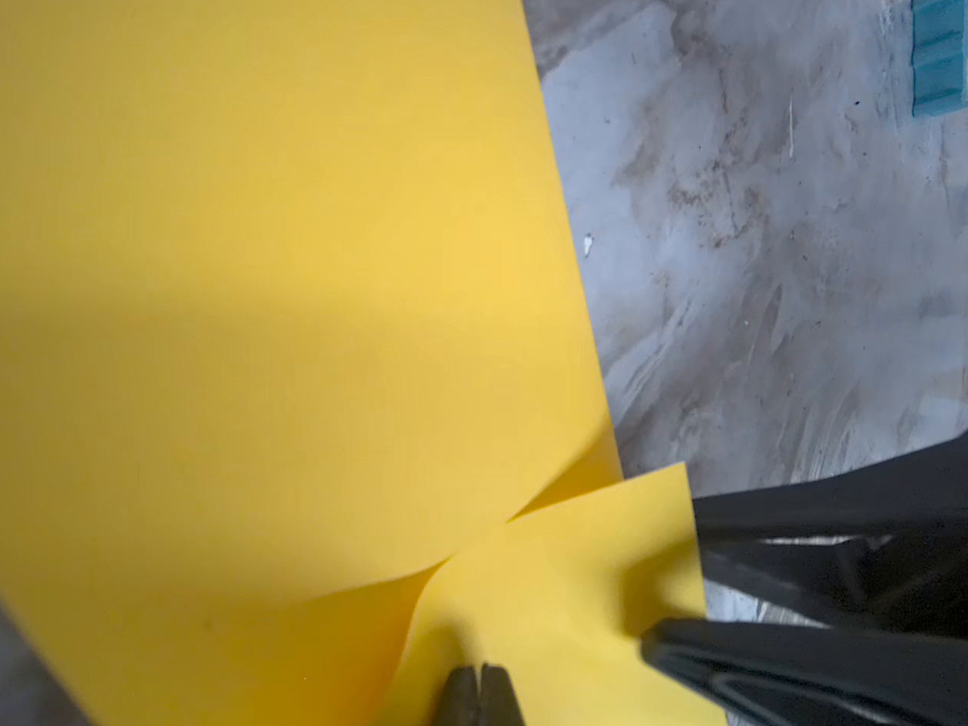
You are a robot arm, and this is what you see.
In the gripper frame, how far must I translate up or down so I'm aligned with the bright yellow-orange creased paper plane? A rough figure will do. Say it as you would aloud.
Answer:
Up eight centimetres.
Can you tell how far the small ribbed blue cube is from the camera? A rough figure will do. Say it as you would aloud.
Answer:
Twenty-three centimetres.
Where is the small ribbed blue cube vertically relative to where my hand is pointing, in the wrist camera image? A rough figure will do. Say it as you would aloud.
Answer:
Up thirteen centimetres.
Give me the side offset to the small ribbed blue cube, measured from the fingertips. A rough figure will do. Say it as you would aloud.
Answer:
Right twenty-one centimetres.
To center the gripper on the bright yellow-orange creased paper plane, go left or right?
Answer:
Left.
